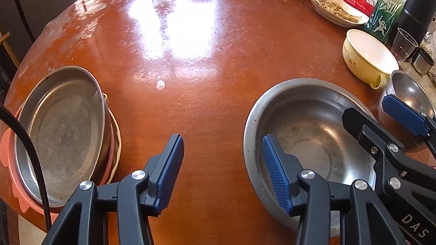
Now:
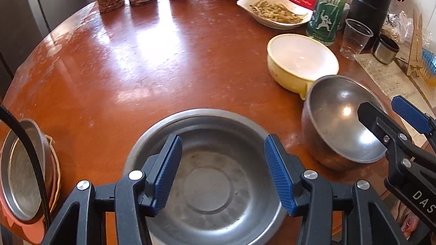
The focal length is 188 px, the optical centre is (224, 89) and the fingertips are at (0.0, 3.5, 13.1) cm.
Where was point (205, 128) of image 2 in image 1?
[310, 99]
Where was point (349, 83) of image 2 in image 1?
[413, 82]
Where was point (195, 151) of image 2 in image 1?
[296, 123]
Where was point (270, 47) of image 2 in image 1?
[349, 37]
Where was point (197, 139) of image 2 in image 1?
[300, 110]
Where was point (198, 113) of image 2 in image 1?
[309, 82]
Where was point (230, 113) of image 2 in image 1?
[336, 86]
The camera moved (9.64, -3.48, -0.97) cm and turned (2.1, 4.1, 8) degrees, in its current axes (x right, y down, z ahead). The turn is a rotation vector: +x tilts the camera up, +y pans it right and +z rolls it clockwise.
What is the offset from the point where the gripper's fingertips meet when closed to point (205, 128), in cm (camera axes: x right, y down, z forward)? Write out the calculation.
Same point in image 1: (310, 99)
Lens distortion: too large to triangulate
Depth by eye ~ 19.1 cm
Right of the camera = (x - centre x) * depth / focal length = (205 - 224) * 19.1 / 188 = -1.9 cm
Down from the camera = (y - centre y) * depth / focal length = (128 - 89) * 19.1 / 188 = 4.0 cm
Offset = (right, down, depth) - fingertips = (-1.9, 4.0, 19.1) - (0.0, 3.5, 13.1) = (-1.9, 0.5, 6.0) cm
Between the fingers? no
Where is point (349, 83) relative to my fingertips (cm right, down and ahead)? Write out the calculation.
Same point in image 1: (413, 82)
Lens distortion: too large to triangulate
Depth by eye ~ 20.1 cm
Right of the camera ~ 15.9 cm
Down from the camera ~ -0.8 cm
Offset = (right, down, depth) - fingertips = (15.9, -0.8, 20.1) - (0.0, 3.5, 13.1) = (15.9, -4.3, 7.0) cm
Between the fingers? no
